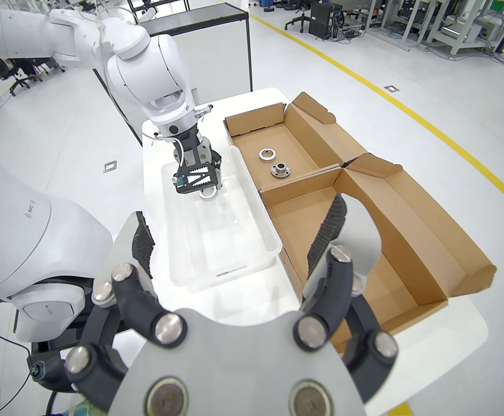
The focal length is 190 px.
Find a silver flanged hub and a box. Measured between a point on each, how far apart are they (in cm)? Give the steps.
Silver flanged hub: at (280, 171), depth ≈ 52.7 cm
Box: at (429, 262), depth ≈ 32.6 cm
Offset across the image ≈ 31.2 cm
Depth offset = 52.7 - 32.6 = 20.1 cm
Distance = sqrt(offset across the image^2 + depth offset^2) = sqrt(31.2^2 + 20.1^2) = 37.1 cm
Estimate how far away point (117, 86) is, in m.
0.271
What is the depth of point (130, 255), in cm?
8.4
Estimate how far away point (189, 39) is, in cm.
84.5
